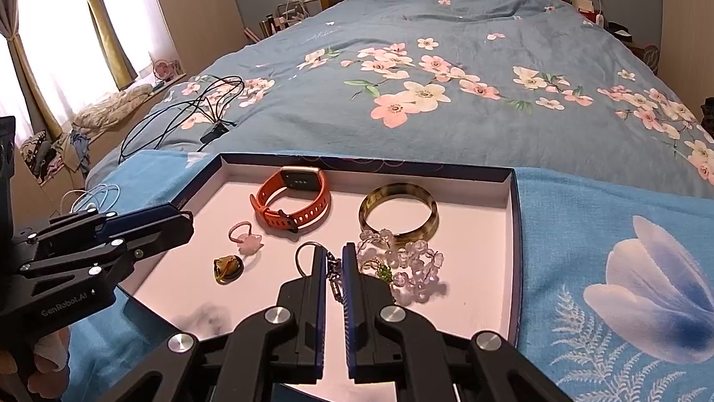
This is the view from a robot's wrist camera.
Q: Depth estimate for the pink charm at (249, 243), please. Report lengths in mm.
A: 247 mm
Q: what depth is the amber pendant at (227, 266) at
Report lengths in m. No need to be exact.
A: 0.23 m
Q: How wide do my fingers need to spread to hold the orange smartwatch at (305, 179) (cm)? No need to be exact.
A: 7 cm
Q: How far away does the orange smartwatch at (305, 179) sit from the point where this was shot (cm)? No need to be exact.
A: 28 cm
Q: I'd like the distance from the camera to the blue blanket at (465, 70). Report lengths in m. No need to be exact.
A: 0.65 m
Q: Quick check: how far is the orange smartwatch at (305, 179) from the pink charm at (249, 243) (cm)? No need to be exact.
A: 8 cm
